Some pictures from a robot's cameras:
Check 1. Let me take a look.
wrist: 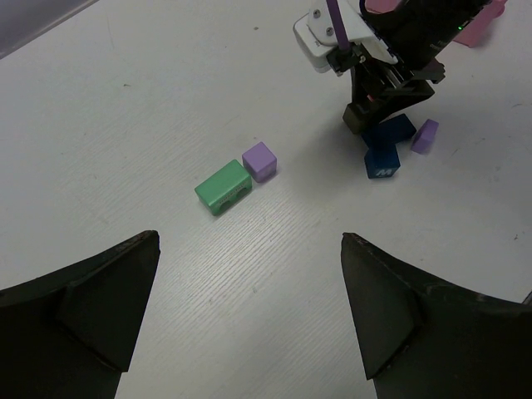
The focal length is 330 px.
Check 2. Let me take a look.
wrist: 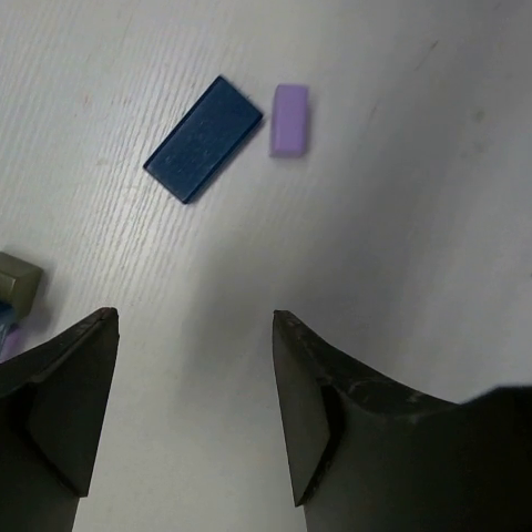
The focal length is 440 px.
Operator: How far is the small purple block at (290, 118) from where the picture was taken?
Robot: 0.20 meters
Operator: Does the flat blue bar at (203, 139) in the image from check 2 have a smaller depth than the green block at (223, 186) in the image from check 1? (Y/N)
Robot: Y
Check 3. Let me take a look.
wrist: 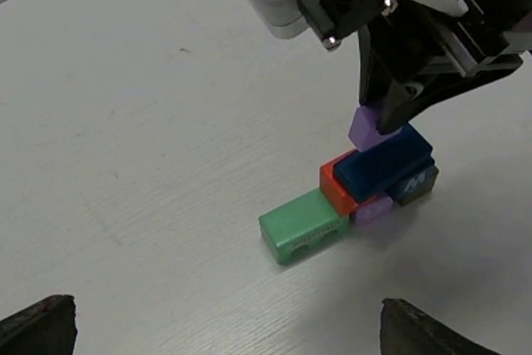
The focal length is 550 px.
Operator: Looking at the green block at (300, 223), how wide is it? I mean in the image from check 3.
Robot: 0.04 meters
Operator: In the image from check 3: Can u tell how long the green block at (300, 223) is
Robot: 0.05 meters
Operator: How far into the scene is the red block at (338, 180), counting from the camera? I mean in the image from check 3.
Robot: 0.37 meters
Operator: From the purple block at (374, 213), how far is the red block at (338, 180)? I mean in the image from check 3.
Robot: 0.06 meters
